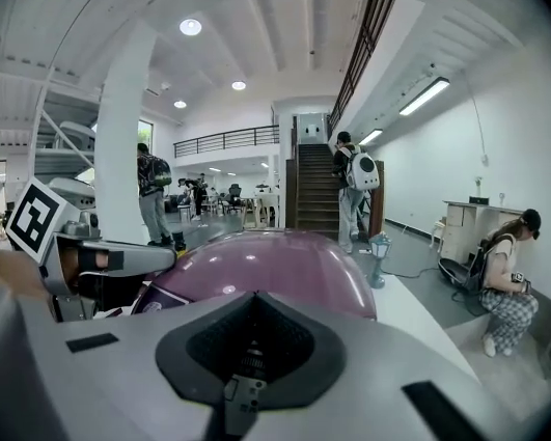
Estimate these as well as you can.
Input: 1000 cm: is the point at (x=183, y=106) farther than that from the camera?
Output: No
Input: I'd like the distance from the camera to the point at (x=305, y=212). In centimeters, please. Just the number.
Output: 310
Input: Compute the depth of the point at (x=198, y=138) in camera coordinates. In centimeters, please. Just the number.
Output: 649
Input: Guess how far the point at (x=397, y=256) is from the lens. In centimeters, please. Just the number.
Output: 187
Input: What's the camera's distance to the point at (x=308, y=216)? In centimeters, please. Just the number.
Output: 300
